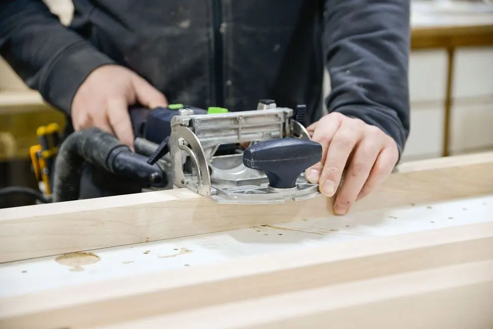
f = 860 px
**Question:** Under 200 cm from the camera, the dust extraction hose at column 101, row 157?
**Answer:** Yes.

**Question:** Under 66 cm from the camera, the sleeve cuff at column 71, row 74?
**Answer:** No.

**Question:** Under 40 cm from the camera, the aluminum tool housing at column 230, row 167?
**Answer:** No.

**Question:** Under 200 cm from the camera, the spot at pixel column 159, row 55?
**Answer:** Yes.

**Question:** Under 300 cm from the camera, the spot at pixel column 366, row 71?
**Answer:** Yes.

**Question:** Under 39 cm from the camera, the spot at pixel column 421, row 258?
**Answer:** No.

